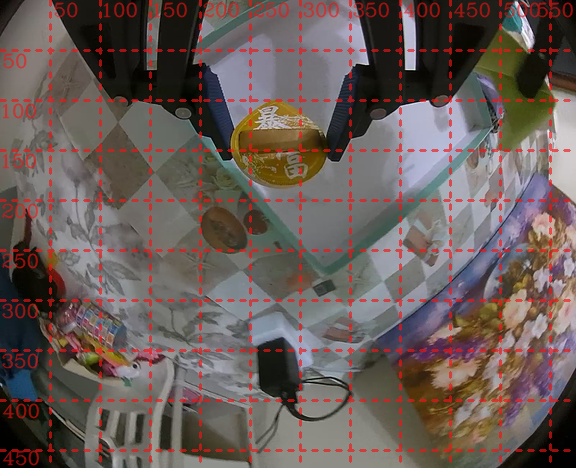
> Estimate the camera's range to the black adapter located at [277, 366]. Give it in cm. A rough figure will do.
20
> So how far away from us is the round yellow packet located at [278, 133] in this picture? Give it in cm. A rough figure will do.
10
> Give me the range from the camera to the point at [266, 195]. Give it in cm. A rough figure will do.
20
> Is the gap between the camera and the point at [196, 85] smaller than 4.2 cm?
no
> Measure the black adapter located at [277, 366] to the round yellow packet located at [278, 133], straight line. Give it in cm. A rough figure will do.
23
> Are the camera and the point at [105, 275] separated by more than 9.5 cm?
yes
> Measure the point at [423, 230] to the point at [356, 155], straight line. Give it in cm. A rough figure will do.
15
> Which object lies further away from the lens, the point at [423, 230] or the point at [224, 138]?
point at [423, 230]
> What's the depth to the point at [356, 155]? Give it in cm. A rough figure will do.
20
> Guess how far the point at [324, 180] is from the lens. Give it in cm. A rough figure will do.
20
